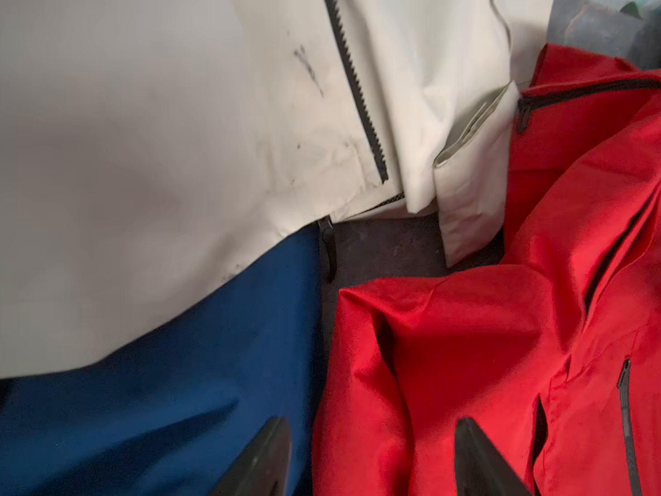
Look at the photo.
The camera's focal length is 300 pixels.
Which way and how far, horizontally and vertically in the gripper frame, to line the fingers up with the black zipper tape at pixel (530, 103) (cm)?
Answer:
The gripper should go 13.3 cm right and 8.6 cm up.
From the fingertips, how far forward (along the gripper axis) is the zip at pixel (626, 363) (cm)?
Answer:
Around 20.2 cm forward.
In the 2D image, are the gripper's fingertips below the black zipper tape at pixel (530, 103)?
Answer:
Yes.
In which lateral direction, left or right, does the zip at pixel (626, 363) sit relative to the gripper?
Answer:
For the zip at pixel (626, 363), it's right.
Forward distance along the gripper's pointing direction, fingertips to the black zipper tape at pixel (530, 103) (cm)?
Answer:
I'd say 21.8 cm.
